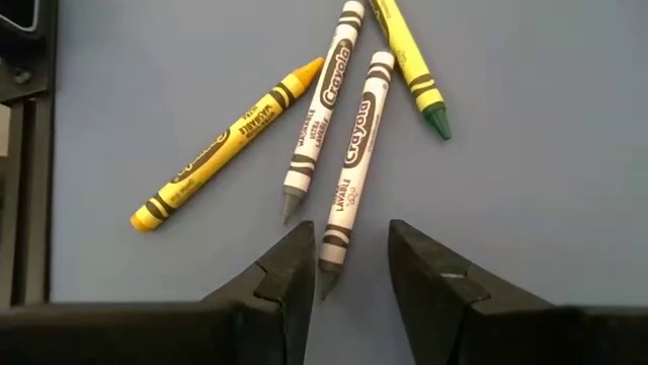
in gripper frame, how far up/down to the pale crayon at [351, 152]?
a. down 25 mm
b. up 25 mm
b. up 25 mm
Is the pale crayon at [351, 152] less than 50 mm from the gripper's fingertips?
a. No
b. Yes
b. Yes
